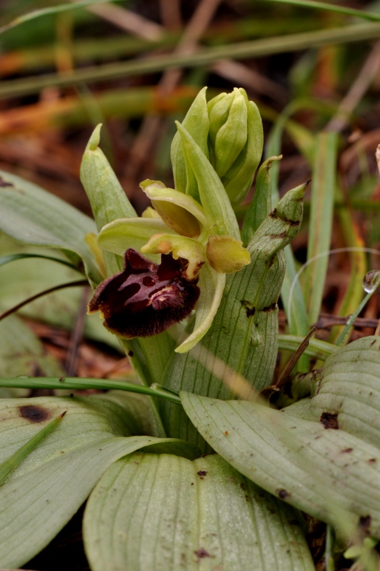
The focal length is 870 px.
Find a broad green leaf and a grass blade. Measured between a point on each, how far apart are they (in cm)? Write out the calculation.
Broad green leaf: pixel (238, 325), depth ≈ 10.2 cm
Grass blade: pixel (320, 222), depth ≈ 13.0 cm
Difference in the image plane ≈ 2.0 cm
Depth difference = 13.0 - 10.2 = 2.8 cm
Straight-line distance = sqrt(difference in the image plane^2 + depth difference^2) = sqrt(2.0^2 + 2.8^2) = 3.4 cm
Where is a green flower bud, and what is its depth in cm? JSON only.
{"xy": [235, 141], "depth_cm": 10.1}
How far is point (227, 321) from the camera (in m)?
0.102
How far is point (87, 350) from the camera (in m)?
0.147
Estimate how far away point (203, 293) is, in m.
0.104
